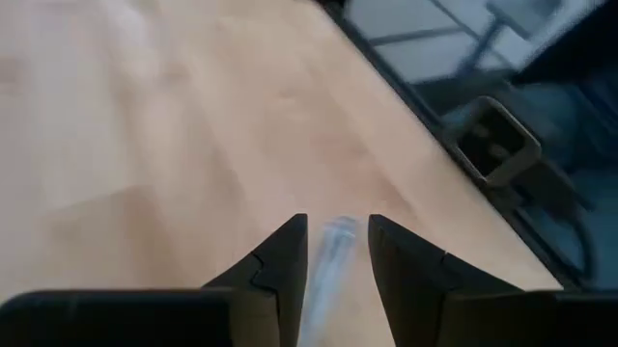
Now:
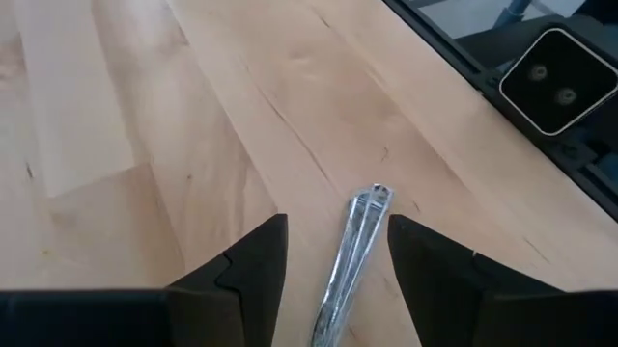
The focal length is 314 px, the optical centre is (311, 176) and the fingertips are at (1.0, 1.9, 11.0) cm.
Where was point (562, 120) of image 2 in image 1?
[498, 171]
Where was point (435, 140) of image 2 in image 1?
[397, 180]
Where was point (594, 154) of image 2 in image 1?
[522, 200]
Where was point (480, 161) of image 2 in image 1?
[432, 199]
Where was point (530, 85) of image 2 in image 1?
[475, 140]
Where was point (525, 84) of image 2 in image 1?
[472, 139]
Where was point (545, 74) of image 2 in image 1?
[486, 134]
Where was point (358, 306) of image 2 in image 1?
[330, 320]
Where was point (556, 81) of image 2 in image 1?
[494, 140]
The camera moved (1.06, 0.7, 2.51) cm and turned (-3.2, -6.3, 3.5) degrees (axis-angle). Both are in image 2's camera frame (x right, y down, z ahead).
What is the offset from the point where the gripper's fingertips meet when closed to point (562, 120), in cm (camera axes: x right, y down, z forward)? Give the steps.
In image 1: (498, 171)
Lens distortion: small
Without the rotation = (498, 171) rotated by (3.2, 6.3, -3.5) degrees = (548, 139)
Parallax in y = 139 - 120 = 19 px
Pixels from centre = 139 - 176 = -37 px
Depth = (focal length * move down - pixels from centre * move ahead) / parallax = (314 * 0.7 - (-37) * 2.51) / 19 = (219.8 - (-92.87)) / 19 = 312.67 / 19 = 16.5 cm
Right of the camera ~ 13.4 cm
Down from the camera ~ -3.0 cm
From the fingertips = (right, down, depth) - fingertips = (13.4, -3.0, 16.5) - (1.0, 1.9, 11.0) = (12.4, -4.9, 5.5) cm
Would closing now pinch that exact spot? no
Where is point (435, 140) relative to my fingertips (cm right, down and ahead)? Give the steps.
In image 1: (397, 180)
Lens distortion: small
Without the rotation = (397, 180) rotated by (3.2, 6.3, -3.5) degrees = (435, 156)
Parallax in y = 156 - 140 = 16 px
Pixels from centre = 156 - 176 = -20 px
Depth = (focal length * move down - pixels from centre * move ahead) / parallax = (314 * 0.7 - (-20) * 2.51) / 16 = (219.8 - (-50.2)) / 16 = 270 / 16 = 16.9 cm
Right of the camera = (x - centre x) * depth / focal length = (435 - 311) * 16.9 / 314 = 6.7 cm
Down from the camera = (y - centre y) * depth / focal length = (140 - 176) * 16.9 / 314 = -1.9 cm
From the fingertips = (right, down, depth) - fingertips = (6.7, -1.9, 16.9) - (1.0, 1.9, 11.0) = (5.7, -3.8, 5.9) cm
Would closing now pinch that exact spot? no
